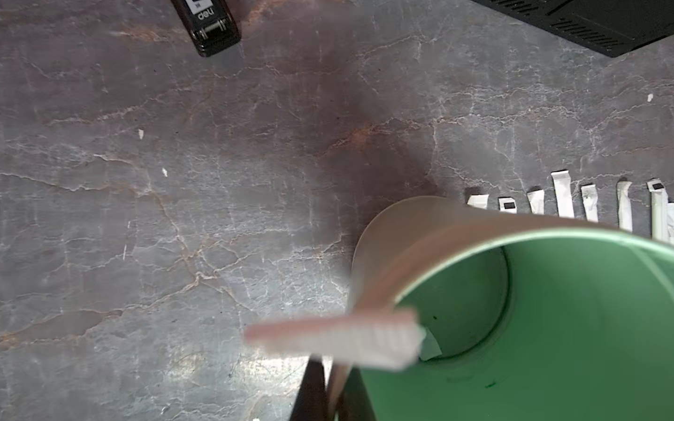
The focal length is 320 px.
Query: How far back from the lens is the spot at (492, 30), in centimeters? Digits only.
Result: 25.3
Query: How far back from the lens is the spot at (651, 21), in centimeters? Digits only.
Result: 22.5
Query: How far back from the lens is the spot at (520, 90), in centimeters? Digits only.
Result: 26.2
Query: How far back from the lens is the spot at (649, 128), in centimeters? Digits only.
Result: 28.7
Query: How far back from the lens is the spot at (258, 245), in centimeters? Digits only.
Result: 23.3
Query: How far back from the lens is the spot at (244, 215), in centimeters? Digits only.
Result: 22.9
